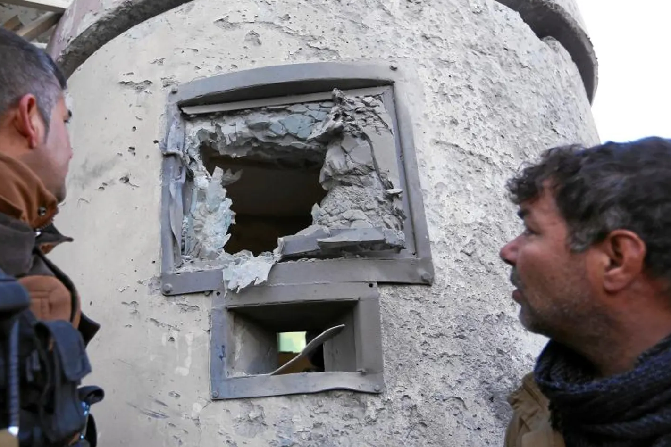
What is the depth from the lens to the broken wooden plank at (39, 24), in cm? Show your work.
Edges: (23, 37), (59, 13)
Actual size parallel to the image plane ≈ 21.2 cm
Size in the image = √((59 - 23)² + (37 - 13)²) = 43 px
Focal length ≈ 700 px
Depth = focal length × actual size / size in the image = 700 × 21.2 / 43 = 345.1 cm
